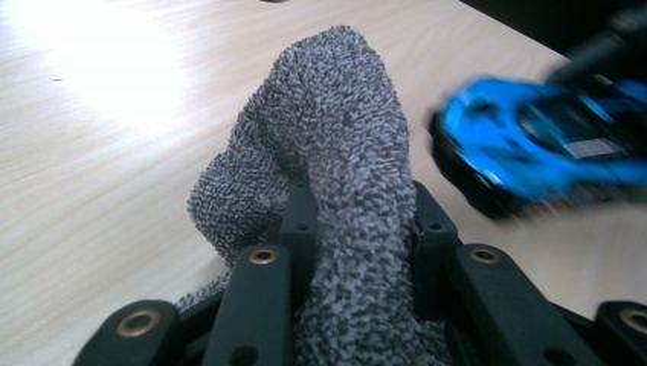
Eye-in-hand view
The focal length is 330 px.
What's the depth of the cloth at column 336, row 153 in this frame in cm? The cloth at column 336, row 153 sits about 8.2 centimeters away.
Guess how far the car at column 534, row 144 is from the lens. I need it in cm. It's about 13.5 centimeters away.
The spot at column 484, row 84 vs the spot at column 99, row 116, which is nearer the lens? The spot at column 484, row 84, by the look of it.
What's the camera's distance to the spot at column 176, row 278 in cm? Estimated at 15.3 centimeters.
